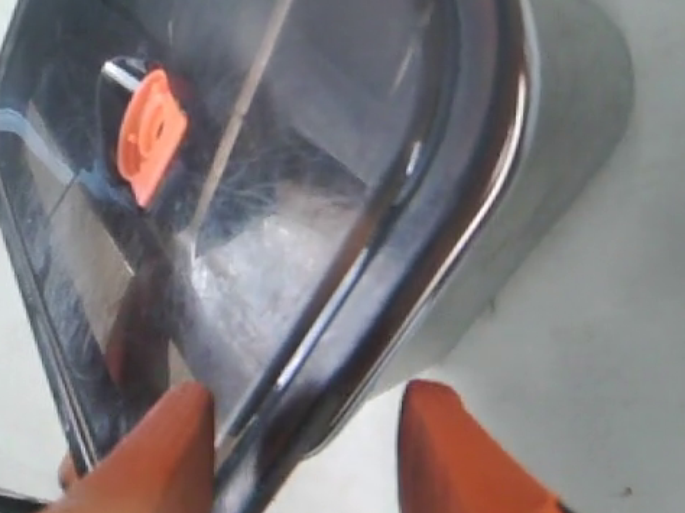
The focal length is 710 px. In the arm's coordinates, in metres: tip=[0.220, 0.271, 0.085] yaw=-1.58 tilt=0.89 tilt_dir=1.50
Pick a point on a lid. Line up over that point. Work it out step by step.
Lid: pixel (234, 249)
Going straight down, the gripper lands at: (335, 421)
Offset right in the image ≈ -0.038 m
Offset up in the image ≈ 0.021 m
Image right, in the arm's axes = (cos(yaw), sin(yaw)) = (cos(-1.58), sin(-1.58)) = (-0.009, -1.000)
Image up, in the arm's axes = (-sin(yaw), cos(yaw)) = (1.000, -0.009)
Move = offset right * image right + offset up * image up = -0.038 * (-0.009, -1.000) + 0.021 * (1.000, -0.009) = (0.021, 0.038) m
New position = tip + move = (0.220, 0.271) + (0.021, 0.038) = (0.241, 0.309) m
Length of the move = sqrt(0.021^2 + 0.038^2) = 0.043 m
Already lined up (within 0.02 m)? 0.043 >= 0.02, so no
